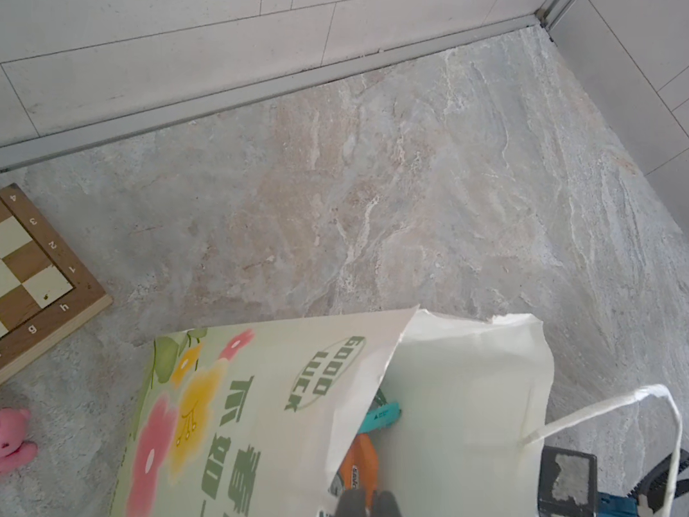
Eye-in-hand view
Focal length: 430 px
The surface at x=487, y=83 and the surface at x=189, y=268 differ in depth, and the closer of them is the surface at x=189, y=268.
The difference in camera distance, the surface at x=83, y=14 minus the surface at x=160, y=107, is -0.093 meters.
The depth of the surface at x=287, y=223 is 0.468 meters.
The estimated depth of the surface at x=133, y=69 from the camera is 0.444 meters.
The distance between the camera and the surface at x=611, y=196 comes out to 0.649 meters.
